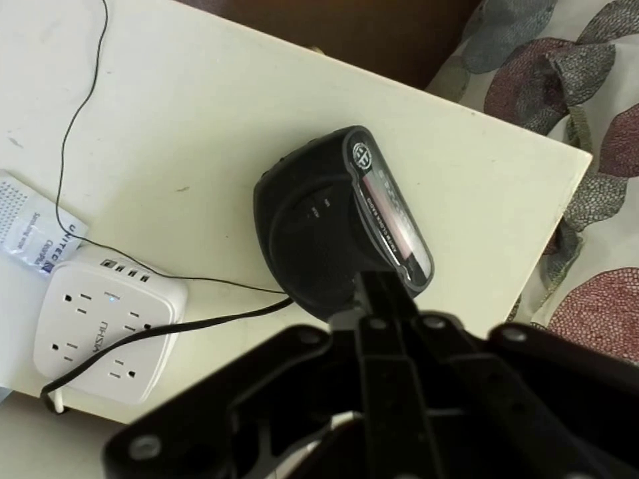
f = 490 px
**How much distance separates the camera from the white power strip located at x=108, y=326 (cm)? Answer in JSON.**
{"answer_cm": 36}

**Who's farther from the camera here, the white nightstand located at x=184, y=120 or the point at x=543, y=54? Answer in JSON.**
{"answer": "point at x=543, y=54"}

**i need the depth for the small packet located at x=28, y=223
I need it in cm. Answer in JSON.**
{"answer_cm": 37}

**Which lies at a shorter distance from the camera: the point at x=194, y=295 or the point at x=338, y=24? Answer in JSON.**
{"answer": "point at x=194, y=295"}

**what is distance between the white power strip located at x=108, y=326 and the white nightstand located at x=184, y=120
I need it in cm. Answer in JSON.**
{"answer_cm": 16}

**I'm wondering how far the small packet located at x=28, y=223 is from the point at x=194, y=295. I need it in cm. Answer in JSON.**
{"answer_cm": 14}

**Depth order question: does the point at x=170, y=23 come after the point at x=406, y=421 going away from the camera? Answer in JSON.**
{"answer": true}

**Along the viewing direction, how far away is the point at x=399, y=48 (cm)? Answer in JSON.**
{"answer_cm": 97}

